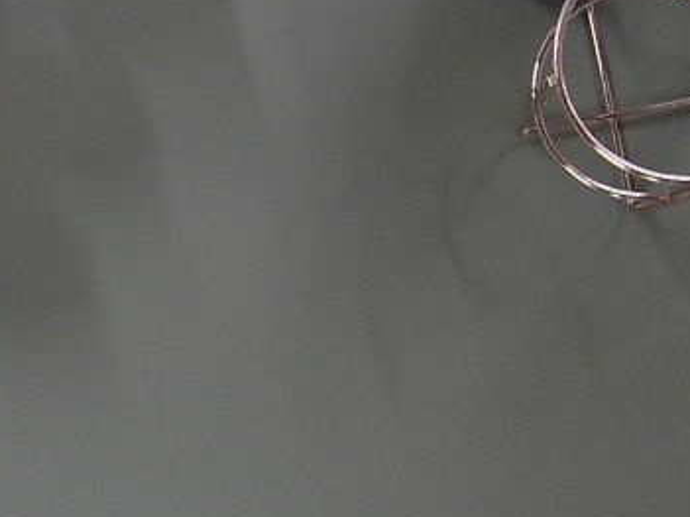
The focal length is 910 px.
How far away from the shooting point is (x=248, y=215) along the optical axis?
0.44 meters

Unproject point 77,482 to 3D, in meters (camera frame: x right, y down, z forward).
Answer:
(-0.130, 0.109, 0.440)

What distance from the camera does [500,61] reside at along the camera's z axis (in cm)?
43.1

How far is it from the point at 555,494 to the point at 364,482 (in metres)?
0.09

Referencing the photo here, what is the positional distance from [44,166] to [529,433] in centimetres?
26.6

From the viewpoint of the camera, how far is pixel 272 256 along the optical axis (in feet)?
1.43

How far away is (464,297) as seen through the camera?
430mm

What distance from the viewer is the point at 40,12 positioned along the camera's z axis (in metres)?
0.45

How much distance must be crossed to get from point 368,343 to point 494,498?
0.09 metres

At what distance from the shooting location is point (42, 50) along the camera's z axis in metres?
0.45

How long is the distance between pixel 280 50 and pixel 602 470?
9.69 inches

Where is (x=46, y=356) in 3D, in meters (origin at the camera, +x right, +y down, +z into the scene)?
(-0.146, 0.048, 0.443)

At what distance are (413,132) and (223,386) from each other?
0.15m

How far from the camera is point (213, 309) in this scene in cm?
43.8

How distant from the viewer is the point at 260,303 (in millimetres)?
436

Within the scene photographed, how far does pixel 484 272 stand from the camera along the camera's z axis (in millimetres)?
429

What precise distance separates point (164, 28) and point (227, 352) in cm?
16.1

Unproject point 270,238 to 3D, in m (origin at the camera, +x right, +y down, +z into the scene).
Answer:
(-0.036, -0.009, 0.436)
